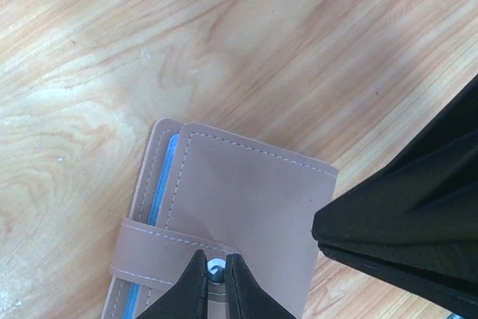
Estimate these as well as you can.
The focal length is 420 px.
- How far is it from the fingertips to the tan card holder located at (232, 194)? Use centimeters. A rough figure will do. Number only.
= 4
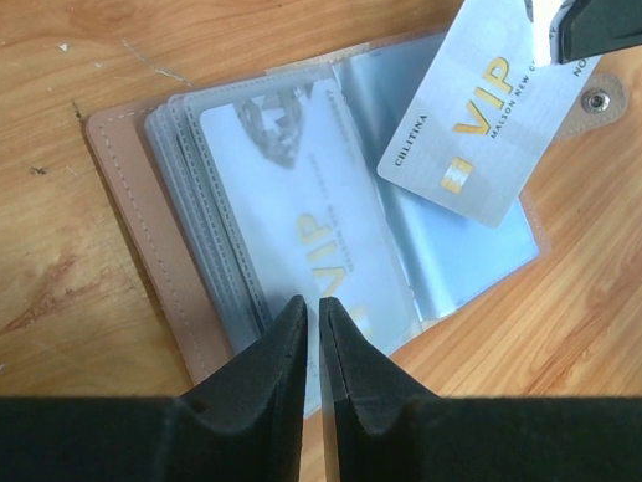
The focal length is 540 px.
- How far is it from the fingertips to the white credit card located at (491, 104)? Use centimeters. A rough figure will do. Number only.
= 9
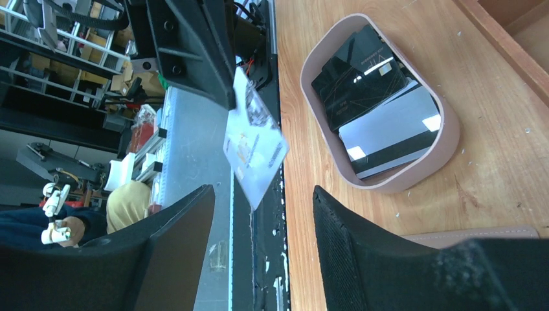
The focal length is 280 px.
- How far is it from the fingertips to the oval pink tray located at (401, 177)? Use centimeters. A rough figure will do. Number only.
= 13
